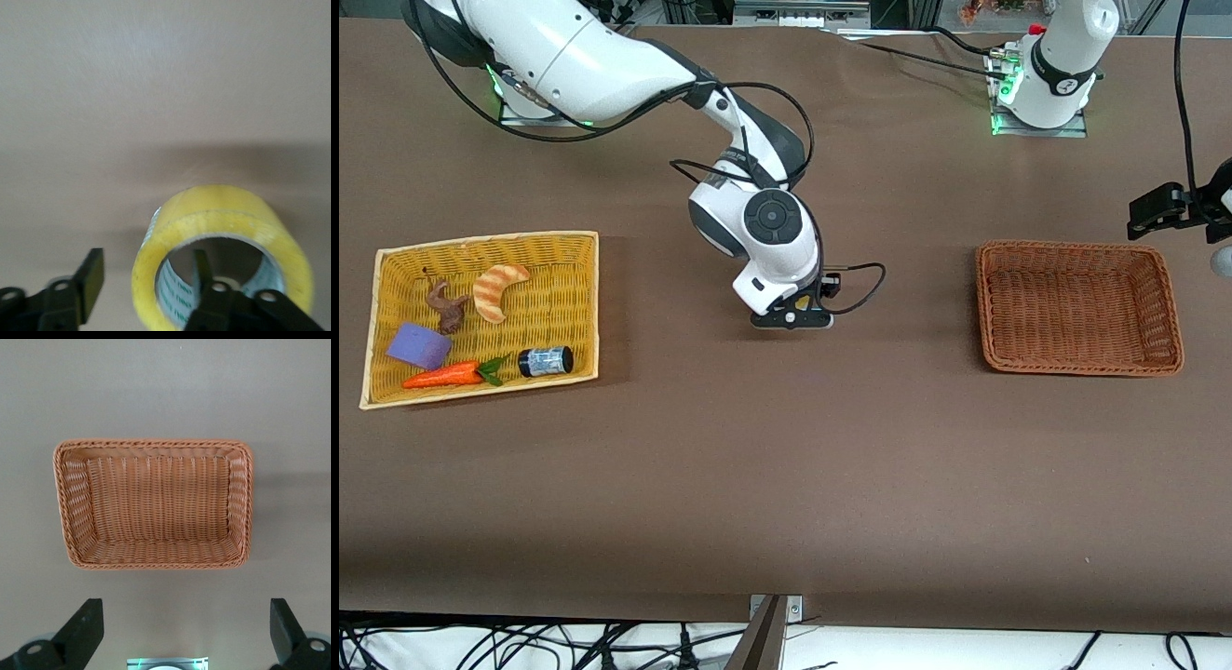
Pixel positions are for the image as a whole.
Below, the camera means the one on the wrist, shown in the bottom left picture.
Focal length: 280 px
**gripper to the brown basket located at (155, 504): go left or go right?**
left

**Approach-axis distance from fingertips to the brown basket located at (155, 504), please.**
approx. 0.400 metres

